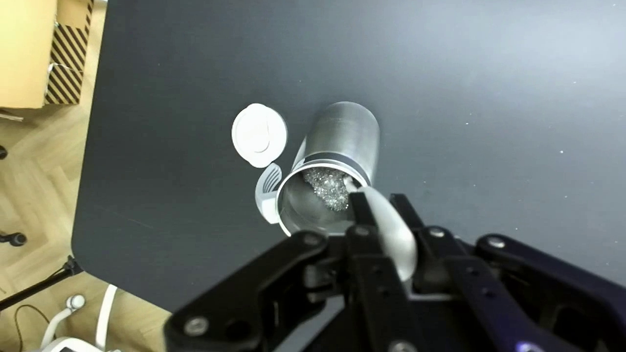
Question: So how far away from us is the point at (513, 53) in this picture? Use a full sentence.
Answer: The point at (513, 53) appears at a camera distance of 45.7 centimeters.

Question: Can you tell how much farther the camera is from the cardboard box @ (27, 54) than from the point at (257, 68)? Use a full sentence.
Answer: Relative to the camera, the cardboard box @ (27, 54) is deeper than the point at (257, 68) by 65.1 centimeters.

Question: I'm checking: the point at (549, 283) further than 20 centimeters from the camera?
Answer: no

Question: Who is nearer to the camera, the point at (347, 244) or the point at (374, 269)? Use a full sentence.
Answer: Weighing the point at (347, 244) against the point at (374, 269) for camera distance, the nearer is the point at (374, 269).

